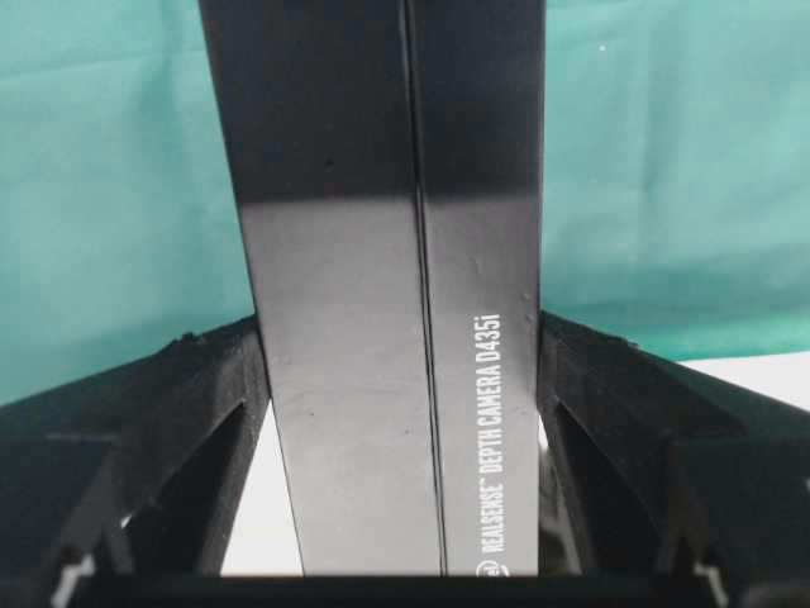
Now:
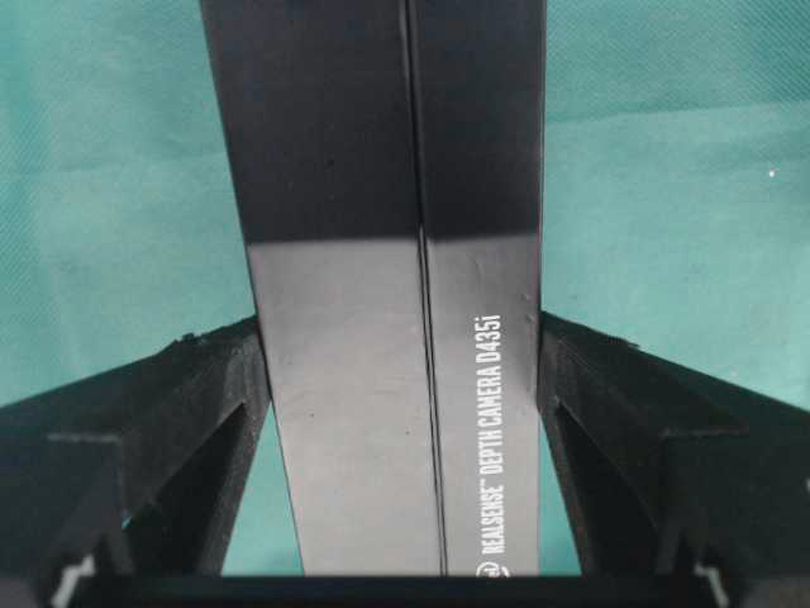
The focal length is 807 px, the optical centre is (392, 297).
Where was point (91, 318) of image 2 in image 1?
[194, 168]
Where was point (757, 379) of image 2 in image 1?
[595, 204]
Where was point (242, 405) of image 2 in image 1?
on the gripper
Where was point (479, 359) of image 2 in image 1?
moved
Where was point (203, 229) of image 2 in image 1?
hidden
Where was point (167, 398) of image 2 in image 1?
on the gripper
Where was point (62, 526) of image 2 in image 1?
on the gripper
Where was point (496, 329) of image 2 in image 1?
moved
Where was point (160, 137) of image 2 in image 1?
hidden
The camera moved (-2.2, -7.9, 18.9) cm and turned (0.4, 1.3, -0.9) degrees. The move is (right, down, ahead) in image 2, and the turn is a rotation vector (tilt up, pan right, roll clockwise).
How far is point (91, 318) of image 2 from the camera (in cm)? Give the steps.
Match in image 1: (194, 168)
Lens distortion: small
Corrected for the turn = (194, 168) rotated by (-0.4, -1.3, 0.9) degrees = (177, 170)
Shift in y = 170 - 318 = -148 px
Pixels from centre = 170 - 297 = -127 px
Depth = (focal length * move down - pixels from centre * move ahead) / shift = (807 * (-7.9) - (-127) * 18.9) / (-148) = (-6375.3 - (-2400.3)) / (-148) = -3975 / (-148) = 26.9 cm
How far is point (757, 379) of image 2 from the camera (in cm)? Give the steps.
Match in image 1: (595, 204)
Lens distortion: small
Corrected for the turn = (595, 204) rotated by (-0.4, -1.3, 0.9) degrees = (577, 213)
Shift in x = 577 - 757 = -180 px
Pixels from centre = 577 - 392 = 185 px
Depth = (focal length * move right - pixels from centre * move ahead) / shift = (807 * (-2.2) - 185 * 18.9) / (-180) = (-1775.4 - 3496.5) / (-180) = -5271.9 / (-180) = 29.3 cm
